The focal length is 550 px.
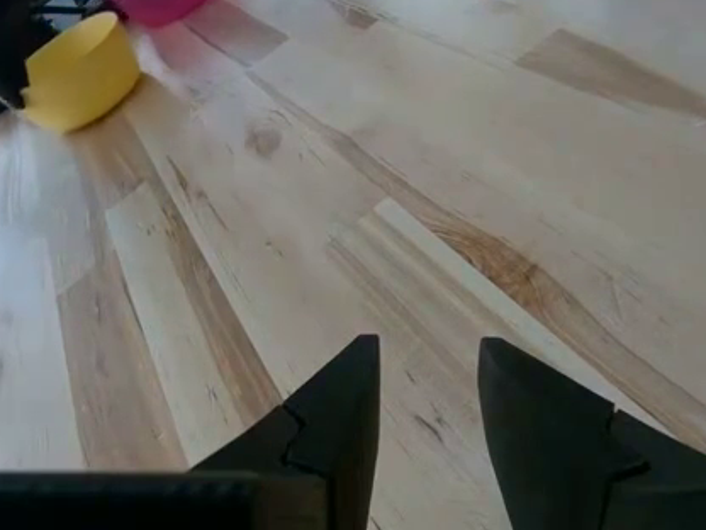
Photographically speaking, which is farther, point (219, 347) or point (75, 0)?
point (75, 0)

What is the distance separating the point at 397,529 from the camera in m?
0.167

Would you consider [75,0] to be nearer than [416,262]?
No

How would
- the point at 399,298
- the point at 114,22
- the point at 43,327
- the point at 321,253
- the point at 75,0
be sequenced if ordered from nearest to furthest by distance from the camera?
1. the point at 399,298
2. the point at 321,253
3. the point at 43,327
4. the point at 114,22
5. the point at 75,0

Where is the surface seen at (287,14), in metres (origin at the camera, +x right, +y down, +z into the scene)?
(-0.053, -0.205, 0.456)

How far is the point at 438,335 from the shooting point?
0.204 metres

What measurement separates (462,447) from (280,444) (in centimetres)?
12.3

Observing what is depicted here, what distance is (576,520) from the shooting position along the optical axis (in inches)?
2.52

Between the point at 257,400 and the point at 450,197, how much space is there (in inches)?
4.74

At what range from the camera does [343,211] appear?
0.272 m

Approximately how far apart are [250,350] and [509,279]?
0.115 metres

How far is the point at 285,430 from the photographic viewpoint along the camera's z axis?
6.9 centimetres

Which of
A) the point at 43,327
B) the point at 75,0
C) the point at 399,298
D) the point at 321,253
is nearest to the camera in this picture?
the point at 399,298

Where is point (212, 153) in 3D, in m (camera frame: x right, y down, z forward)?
(-0.091, -0.072, 0.365)

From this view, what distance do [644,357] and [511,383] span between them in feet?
0.355

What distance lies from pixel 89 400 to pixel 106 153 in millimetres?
241

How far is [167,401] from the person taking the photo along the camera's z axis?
244mm

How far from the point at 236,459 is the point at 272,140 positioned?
0.300m

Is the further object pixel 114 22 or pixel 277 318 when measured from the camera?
pixel 114 22

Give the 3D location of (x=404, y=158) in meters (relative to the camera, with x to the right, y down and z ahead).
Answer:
(0.026, -0.053, 0.277)

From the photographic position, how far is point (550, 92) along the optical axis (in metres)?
0.261

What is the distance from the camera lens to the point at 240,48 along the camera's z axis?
0.453 meters

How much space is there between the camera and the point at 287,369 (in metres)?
0.226
